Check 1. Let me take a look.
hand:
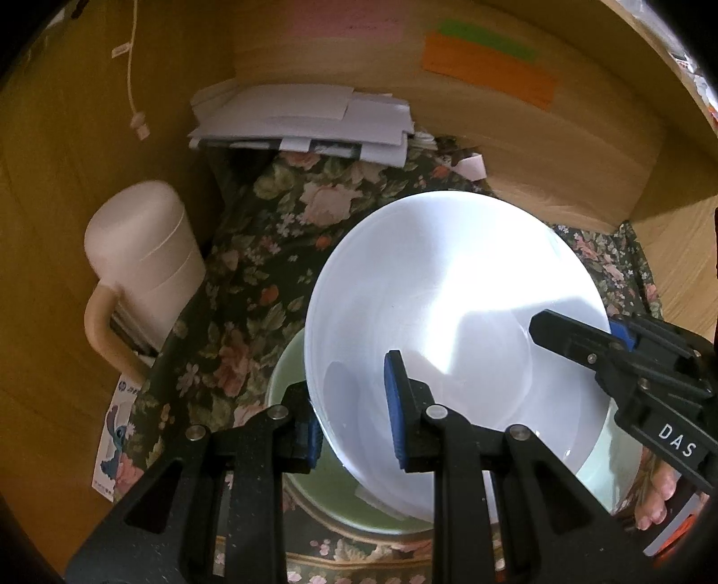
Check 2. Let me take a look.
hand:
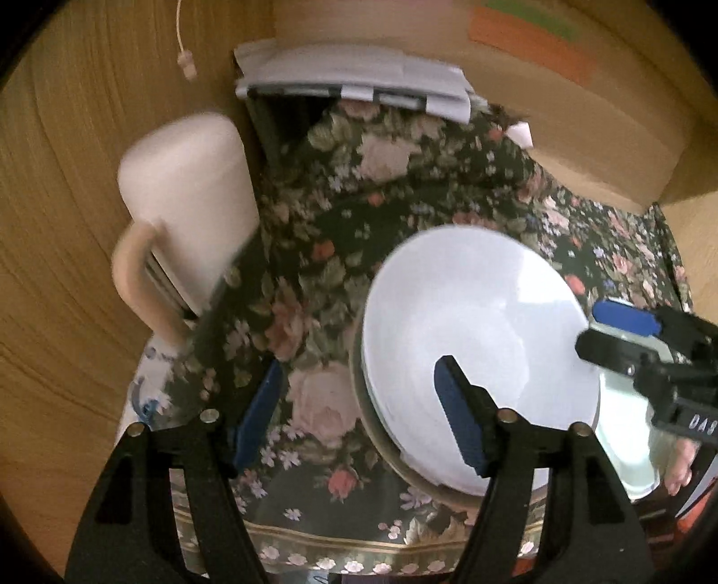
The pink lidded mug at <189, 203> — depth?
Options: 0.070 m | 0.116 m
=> 0.116 m
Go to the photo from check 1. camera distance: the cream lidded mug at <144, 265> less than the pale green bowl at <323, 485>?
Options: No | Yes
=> No
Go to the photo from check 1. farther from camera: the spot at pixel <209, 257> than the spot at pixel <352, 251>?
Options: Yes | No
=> Yes
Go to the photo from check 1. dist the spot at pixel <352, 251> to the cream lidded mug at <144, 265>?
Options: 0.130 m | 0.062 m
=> 0.130 m
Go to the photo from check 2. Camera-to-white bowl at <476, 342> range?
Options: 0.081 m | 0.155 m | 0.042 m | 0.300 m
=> 0.155 m
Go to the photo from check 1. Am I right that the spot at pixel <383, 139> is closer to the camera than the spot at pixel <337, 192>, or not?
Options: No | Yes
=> Yes
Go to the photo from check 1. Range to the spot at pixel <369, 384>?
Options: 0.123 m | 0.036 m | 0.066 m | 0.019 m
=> 0.123 m
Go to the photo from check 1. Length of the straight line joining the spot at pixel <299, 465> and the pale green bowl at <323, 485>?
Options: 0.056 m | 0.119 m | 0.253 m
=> 0.056 m
